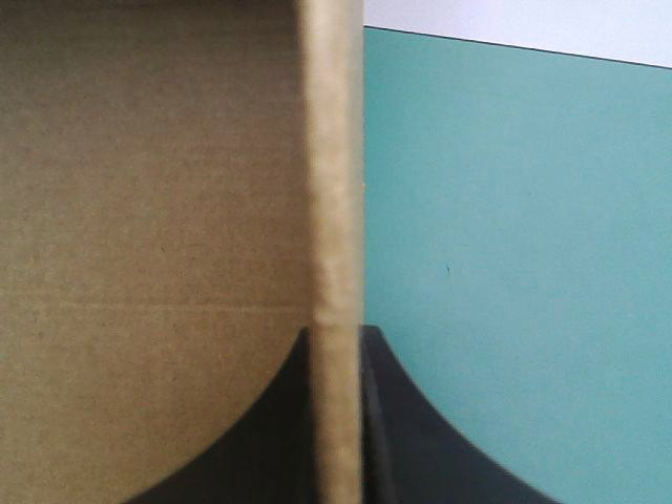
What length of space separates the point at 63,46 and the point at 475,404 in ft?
1.036

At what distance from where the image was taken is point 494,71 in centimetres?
45.1

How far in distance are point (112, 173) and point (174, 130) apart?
2.5 centimetres

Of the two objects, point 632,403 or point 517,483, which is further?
point 632,403

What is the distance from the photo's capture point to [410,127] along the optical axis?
17.42 inches

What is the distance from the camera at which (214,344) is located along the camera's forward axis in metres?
0.174

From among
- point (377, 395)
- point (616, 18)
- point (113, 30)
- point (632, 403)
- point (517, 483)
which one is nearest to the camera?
point (517, 483)

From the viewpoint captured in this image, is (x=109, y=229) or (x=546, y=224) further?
(x=546, y=224)

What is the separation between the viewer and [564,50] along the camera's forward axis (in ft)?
1.474

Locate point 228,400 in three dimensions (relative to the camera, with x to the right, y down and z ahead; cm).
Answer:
(-3.6, 5.8, 17.6)

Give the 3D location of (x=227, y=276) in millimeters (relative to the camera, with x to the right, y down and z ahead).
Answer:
(-36, 16, 172)

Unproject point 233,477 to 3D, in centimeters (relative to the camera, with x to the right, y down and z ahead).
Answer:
(-1.2, 3.0, 6.4)

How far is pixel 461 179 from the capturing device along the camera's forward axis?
41.7 cm

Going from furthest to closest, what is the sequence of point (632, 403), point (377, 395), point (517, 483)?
1. point (632, 403)
2. point (377, 395)
3. point (517, 483)

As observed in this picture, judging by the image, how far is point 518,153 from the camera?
418 millimetres

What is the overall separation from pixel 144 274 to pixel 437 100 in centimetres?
33.9

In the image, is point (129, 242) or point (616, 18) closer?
point (129, 242)

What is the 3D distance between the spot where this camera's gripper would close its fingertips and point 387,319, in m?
0.267

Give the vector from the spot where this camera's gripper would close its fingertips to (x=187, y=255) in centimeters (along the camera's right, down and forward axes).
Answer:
(-5.0, -2.3, 4.9)

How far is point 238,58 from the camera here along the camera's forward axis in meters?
0.165

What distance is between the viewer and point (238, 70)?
0.165 m

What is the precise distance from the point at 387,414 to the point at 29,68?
0.157 m

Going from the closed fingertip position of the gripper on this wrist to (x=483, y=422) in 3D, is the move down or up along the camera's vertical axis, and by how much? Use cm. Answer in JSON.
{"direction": "down", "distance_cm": 9.8}

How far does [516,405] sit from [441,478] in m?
0.317

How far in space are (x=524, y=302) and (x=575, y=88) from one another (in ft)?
0.622

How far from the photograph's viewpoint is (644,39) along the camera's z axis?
0.442 m

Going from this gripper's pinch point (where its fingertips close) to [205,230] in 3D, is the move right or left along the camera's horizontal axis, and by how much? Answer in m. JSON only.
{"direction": "left", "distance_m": 0.044}
